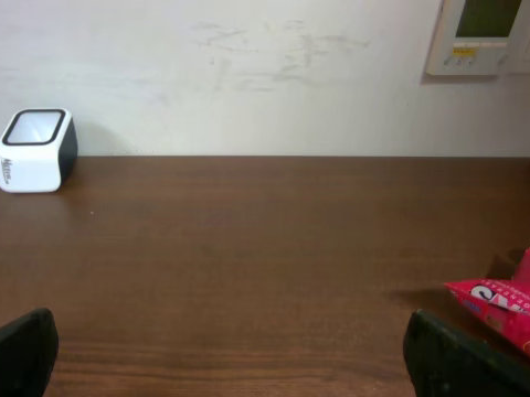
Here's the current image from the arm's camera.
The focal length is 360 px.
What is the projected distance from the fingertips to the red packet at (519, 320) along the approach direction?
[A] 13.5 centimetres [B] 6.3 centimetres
[A] 13.5 centimetres
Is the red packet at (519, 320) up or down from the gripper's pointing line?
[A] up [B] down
[B] down
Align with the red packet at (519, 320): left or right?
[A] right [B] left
[A] right
